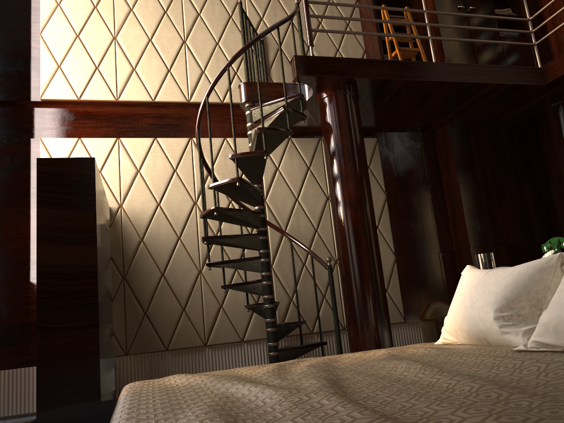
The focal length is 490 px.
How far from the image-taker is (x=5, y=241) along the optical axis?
3.72m

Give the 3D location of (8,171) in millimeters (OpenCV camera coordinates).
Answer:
(-2147, -314, 3835)

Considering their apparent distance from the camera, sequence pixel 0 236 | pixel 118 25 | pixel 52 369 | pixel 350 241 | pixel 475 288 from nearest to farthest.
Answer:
1. pixel 475 288
2. pixel 52 369
3. pixel 350 241
4. pixel 0 236
5. pixel 118 25

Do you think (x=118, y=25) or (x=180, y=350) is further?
(x=118, y=25)

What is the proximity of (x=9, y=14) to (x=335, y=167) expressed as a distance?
10.0 feet

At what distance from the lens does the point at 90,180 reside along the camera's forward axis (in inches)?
109

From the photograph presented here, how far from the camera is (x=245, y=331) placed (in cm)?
402

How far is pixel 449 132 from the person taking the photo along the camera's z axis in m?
4.70

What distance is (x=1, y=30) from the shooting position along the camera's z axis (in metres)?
4.07

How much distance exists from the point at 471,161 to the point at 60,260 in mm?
3733

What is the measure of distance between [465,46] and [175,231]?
3.27 m

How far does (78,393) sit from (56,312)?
1.42 feet

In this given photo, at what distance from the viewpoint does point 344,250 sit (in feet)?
11.4

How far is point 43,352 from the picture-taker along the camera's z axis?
252 cm

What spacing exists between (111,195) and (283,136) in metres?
1.53

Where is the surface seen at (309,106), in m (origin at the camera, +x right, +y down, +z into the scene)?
(0.23, -0.87, 4.01)

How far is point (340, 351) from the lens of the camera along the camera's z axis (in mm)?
3424

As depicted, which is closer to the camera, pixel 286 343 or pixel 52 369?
pixel 52 369

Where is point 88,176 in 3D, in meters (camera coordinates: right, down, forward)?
(-1.10, -0.20, 2.77)

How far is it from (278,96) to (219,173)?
2.83ft

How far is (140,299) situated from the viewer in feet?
12.6

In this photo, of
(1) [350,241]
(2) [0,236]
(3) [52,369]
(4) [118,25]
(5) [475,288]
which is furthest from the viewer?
(4) [118,25]

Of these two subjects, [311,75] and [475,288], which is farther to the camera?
[311,75]
